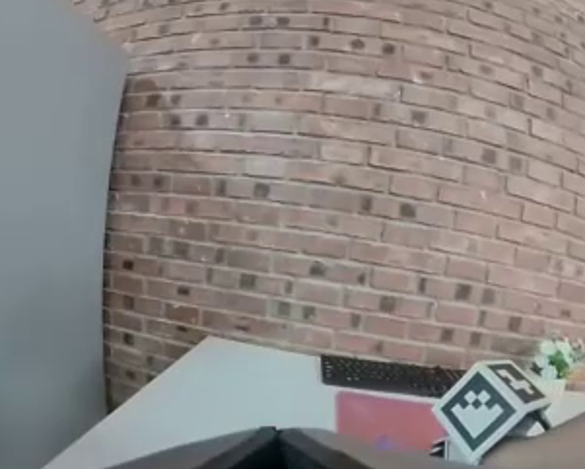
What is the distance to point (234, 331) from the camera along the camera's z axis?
739 mm

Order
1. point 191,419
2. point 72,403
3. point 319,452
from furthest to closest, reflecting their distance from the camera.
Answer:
point 72,403 > point 191,419 > point 319,452

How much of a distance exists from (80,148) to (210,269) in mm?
434

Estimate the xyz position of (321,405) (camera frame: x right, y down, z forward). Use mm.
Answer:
(57, 312, 478)

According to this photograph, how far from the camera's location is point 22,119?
415 mm

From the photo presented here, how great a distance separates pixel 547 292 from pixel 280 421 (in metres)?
0.783

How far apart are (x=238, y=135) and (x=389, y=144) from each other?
37.4 centimetres

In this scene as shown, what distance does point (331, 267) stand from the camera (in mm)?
719

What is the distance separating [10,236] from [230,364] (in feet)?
1.710

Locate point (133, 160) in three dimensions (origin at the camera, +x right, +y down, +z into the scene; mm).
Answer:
(-442, -221, 768)

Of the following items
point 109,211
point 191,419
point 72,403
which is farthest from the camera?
point 109,211

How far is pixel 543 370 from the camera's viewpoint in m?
0.506

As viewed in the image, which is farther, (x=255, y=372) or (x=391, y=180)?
(x=391, y=180)

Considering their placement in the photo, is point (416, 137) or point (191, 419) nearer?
point (191, 419)

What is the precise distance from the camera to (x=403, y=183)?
70.4 cm

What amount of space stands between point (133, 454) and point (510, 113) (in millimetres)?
1068

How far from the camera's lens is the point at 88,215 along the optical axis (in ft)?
2.085

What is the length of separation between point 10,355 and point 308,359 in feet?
2.195

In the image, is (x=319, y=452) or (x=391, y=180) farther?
(x=391, y=180)

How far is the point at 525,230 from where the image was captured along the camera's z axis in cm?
67.3

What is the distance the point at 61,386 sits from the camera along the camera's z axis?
20.80 inches

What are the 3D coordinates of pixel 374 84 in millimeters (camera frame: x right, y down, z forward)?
(204, -379, 712)

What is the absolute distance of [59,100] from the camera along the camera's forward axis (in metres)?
0.498
